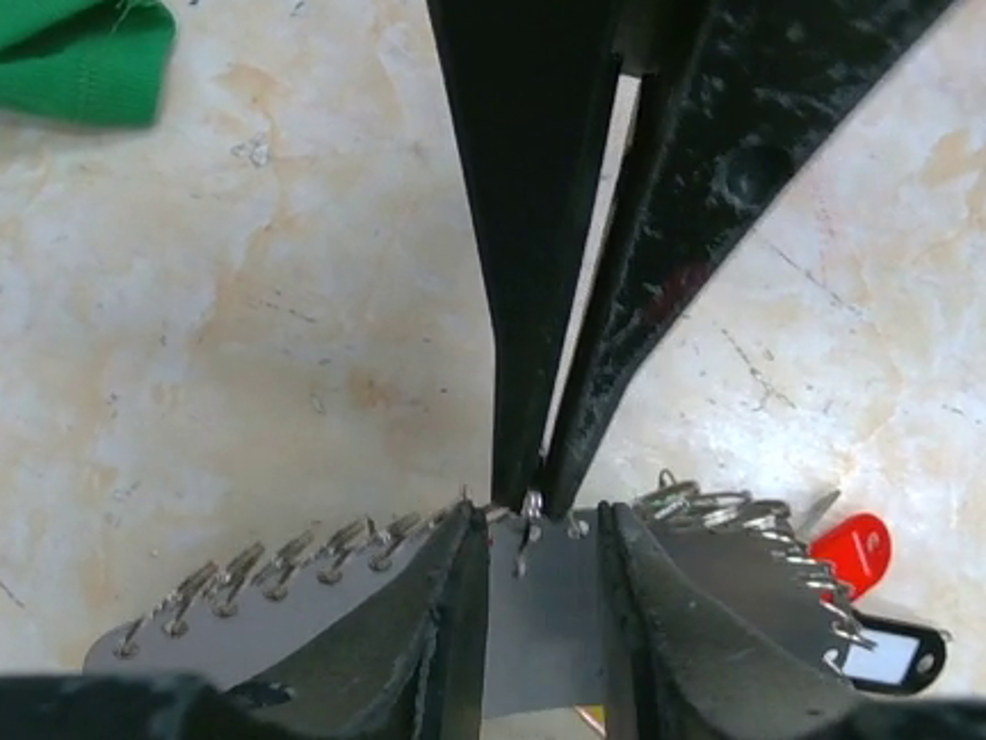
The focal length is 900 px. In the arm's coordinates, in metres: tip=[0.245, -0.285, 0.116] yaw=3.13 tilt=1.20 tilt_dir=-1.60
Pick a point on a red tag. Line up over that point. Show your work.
Red tag: pixel (859, 547)
Spot straight below the gripper: (542, 545)
Gap right in the image ≈ 0.092 m
Gap up in the image ≈ 0.016 m
Image right, in the arm's axes = (cos(yaw), sin(yaw)) = (cos(3.13), sin(3.13)) = (-1.000, 0.012)
Image up, in the arm's axes = (-sin(yaw), cos(yaw)) = (-0.012, -1.000)
Move = gap right × image right + gap up × image up = 0.092 × (-1.000, 0.012) + 0.016 × (-0.012, -1.000) = (-0.092, -0.015) m
Goal = tip + move = (0.245, -0.285) + (-0.092, -0.015) = (0.153, -0.300) m
Length of the move = √((-0.092)² + (-0.015)²) = 0.093 m
Lined up before the move (within 0.02 m)? 0.093 ≥ 0.02, so no
